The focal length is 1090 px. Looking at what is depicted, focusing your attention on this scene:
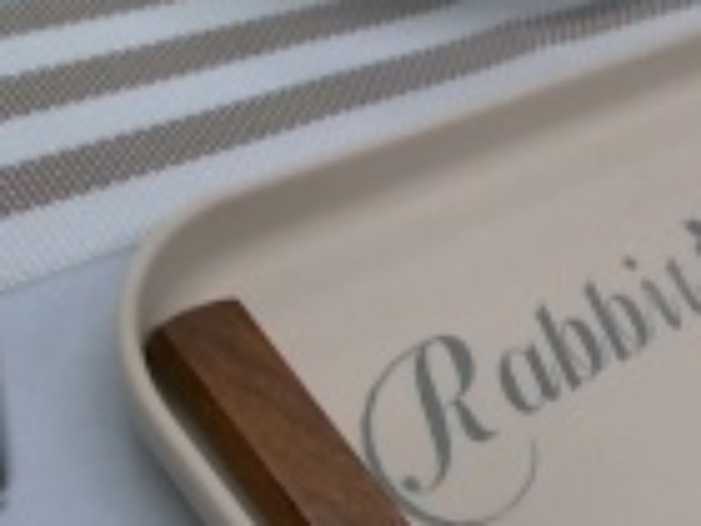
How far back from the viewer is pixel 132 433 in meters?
0.166

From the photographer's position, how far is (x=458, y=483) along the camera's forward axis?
169 millimetres

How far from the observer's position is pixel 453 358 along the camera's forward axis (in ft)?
0.610

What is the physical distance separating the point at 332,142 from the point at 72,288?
0.214ft

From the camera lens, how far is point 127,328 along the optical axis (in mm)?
159

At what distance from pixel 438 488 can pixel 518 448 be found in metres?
0.017

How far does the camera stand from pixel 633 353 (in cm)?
19.7

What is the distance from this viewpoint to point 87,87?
217 millimetres

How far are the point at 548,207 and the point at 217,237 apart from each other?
0.235 feet

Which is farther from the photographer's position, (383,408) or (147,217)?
(147,217)

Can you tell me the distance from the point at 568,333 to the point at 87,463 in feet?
0.286

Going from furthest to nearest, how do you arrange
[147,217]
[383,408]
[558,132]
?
[558,132], [147,217], [383,408]

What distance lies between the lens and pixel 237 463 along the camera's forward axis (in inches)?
6.01

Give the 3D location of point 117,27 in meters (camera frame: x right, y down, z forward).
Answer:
(-0.049, -0.049, 0.232)

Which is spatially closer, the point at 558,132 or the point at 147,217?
the point at 147,217

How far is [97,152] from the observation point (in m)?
0.205

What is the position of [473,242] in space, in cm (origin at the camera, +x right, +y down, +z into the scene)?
(2.4, -0.4, 20.7)

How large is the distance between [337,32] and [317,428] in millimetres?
121

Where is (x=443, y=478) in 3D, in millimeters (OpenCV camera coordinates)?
(15, 34, 169)

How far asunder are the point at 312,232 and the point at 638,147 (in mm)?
86

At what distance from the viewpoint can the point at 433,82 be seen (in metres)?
0.245

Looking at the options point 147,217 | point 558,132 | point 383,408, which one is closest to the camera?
point 383,408
